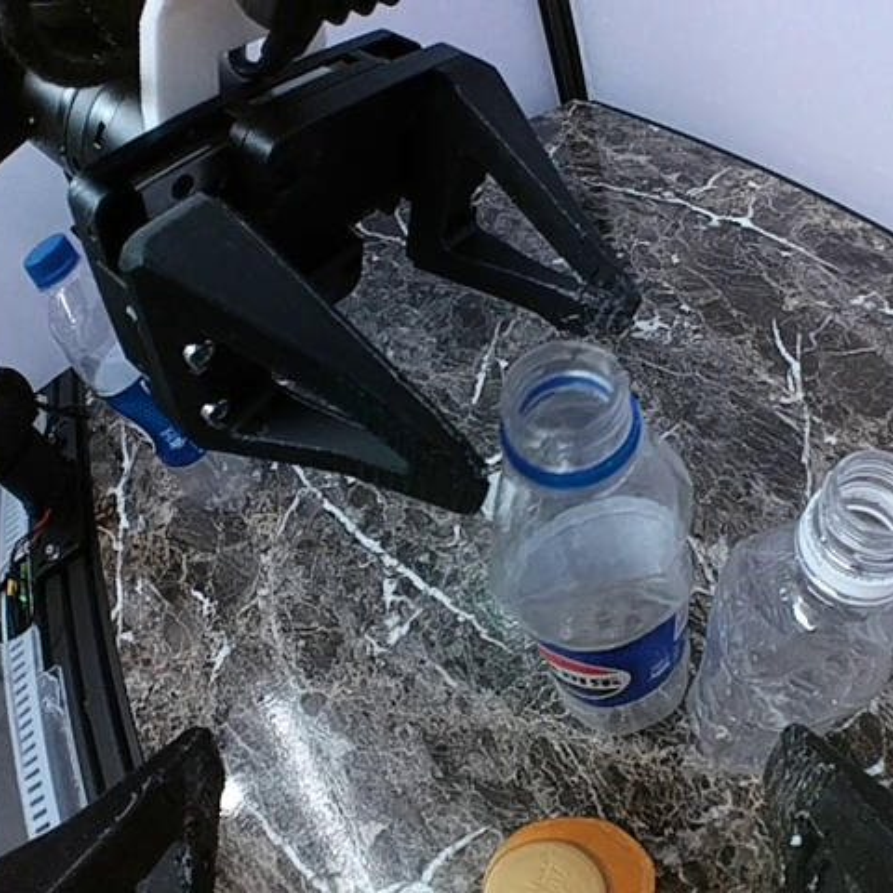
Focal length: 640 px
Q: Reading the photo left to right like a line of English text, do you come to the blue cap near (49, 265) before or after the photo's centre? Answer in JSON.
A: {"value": "before"}
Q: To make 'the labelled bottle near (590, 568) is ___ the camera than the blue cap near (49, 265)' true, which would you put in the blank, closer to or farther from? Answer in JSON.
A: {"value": "closer to"}
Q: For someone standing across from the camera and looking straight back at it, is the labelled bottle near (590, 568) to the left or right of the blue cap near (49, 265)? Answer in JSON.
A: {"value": "left"}
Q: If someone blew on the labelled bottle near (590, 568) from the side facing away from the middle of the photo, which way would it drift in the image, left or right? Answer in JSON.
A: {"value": "left"}
